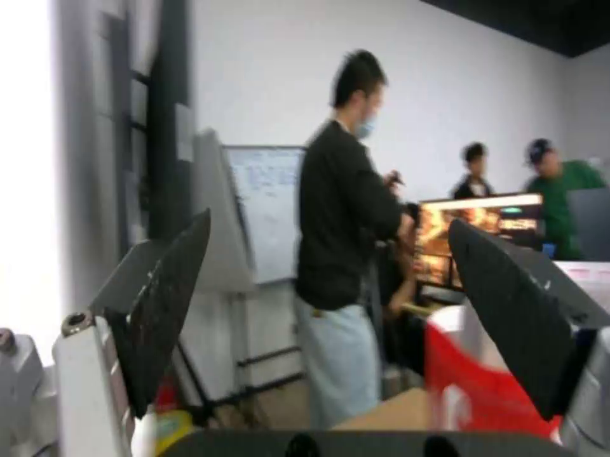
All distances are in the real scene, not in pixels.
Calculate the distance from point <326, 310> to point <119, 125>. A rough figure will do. 96 cm.
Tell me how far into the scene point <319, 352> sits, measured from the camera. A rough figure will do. 137 cm.
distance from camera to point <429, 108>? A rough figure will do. 365 cm.
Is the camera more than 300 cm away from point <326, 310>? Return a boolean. False
